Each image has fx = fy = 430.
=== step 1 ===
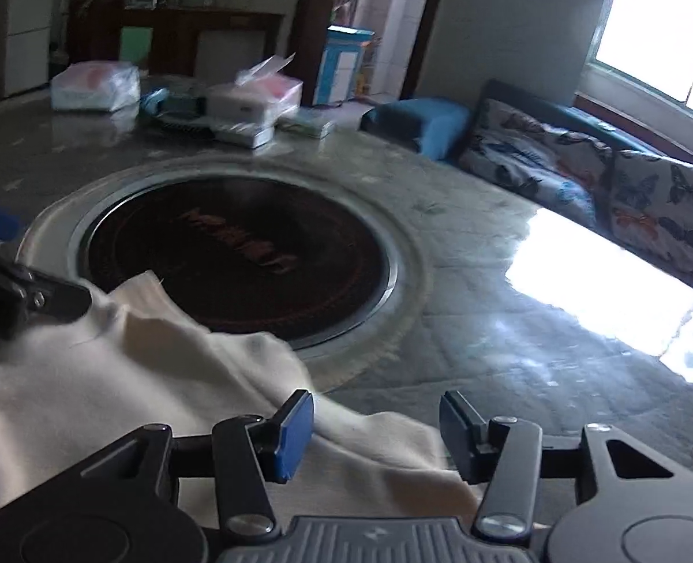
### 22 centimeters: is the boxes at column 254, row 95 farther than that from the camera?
yes

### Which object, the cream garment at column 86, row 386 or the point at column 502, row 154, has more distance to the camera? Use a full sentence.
Out of the cream garment at column 86, row 386 and the point at column 502, row 154, the one further from the camera is the point at column 502, row 154.

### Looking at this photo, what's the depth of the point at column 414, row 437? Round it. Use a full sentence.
The camera depth at the point at column 414, row 437 is 19 centimeters.

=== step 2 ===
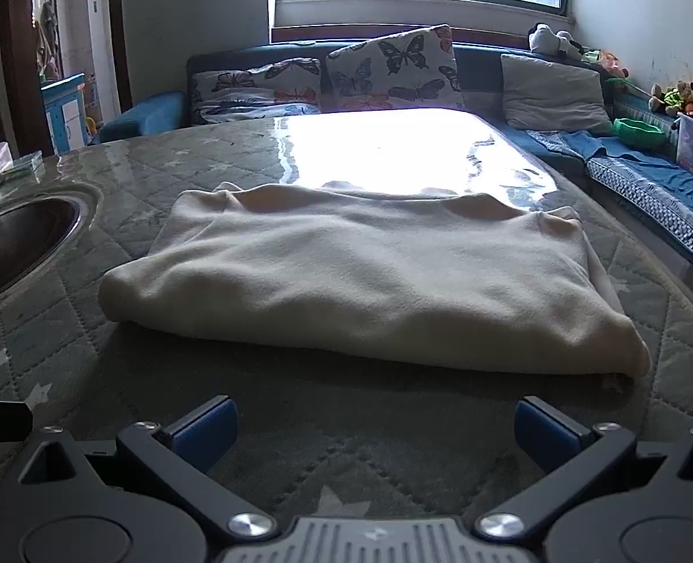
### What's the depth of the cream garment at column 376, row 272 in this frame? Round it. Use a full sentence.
The camera's distance to the cream garment at column 376, row 272 comes out to 21 centimeters.

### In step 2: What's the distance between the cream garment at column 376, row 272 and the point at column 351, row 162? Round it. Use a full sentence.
The segment joining the cream garment at column 376, row 272 and the point at column 351, row 162 has a length of 26 centimeters.

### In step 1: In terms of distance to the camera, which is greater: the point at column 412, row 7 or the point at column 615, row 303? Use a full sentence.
Given the point at column 412, row 7 and the point at column 615, row 303, the farther one from the lens is the point at column 412, row 7.

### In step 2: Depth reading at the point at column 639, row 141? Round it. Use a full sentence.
As far as I can tell, the point at column 639, row 141 is 155 centimeters from the camera.

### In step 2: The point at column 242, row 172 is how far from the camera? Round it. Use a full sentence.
The depth of the point at column 242, row 172 is 43 centimeters.

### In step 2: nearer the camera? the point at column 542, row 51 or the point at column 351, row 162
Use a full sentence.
From the camera's viewpoint, the closer of the point at column 542, row 51 and the point at column 351, row 162 is the point at column 351, row 162.

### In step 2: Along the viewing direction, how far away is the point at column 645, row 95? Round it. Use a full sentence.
The point at column 645, row 95 appears at a camera distance of 171 centimeters.

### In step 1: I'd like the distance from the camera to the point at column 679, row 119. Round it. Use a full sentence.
The z-distance from the camera to the point at column 679, row 119 is 181 centimeters.

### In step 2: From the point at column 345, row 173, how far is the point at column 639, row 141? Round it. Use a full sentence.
The distance of the point at column 345, row 173 from the point at column 639, row 141 is about 184 centimeters.

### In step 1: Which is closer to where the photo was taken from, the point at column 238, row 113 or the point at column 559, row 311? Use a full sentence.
Checking the point at column 238, row 113 against the point at column 559, row 311, the one with less depth is the point at column 559, row 311.

